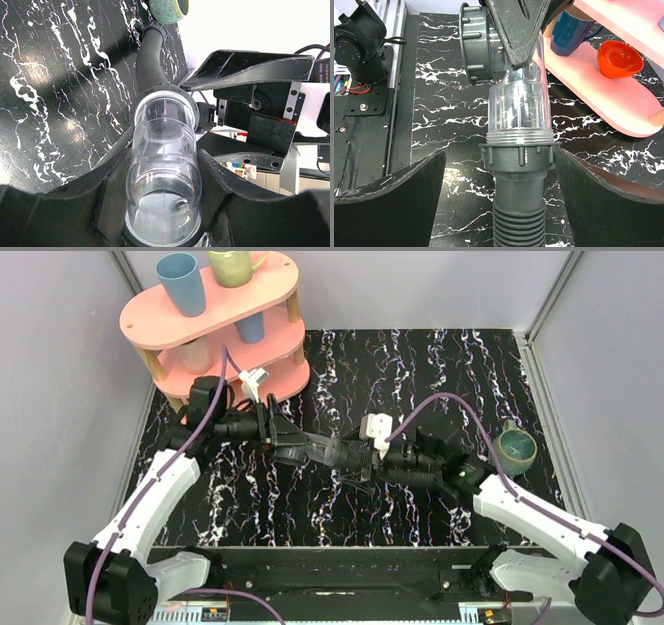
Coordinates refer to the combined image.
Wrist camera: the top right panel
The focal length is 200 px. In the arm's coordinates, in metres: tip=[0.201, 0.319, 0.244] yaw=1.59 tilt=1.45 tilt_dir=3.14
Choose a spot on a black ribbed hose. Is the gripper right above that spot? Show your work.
Black ribbed hose: at (519, 222)
Going straight down, the gripper lands at: (498, 151)
Offset right in the picture ≈ 0.020 m
Offset up in the picture ≈ -0.044 m
Picture right, in the arm's axes = (cos(yaw), sin(yaw)) = (cos(1.59), sin(1.59)) = (-0.019, 1.000)
Picture up, in the arm's axes = (-sin(yaw), cos(yaw)) = (-1.000, -0.019)
Move = offset right × picture right + offset up × picture up = 0.020 × (-0.019, 1.000) + (-0.044) × (-1.000, -0.019) = (0.044, 0.021) m
Target = tip + move = (0.201, 0.319) + (0.044, 0.021) = (0.245, 0.340) m
Distance to move = √(0.044² + 0.021²) = 0.049 m
Lined up (within 0.02 m)? 0.049 ≥ 0.02, so no
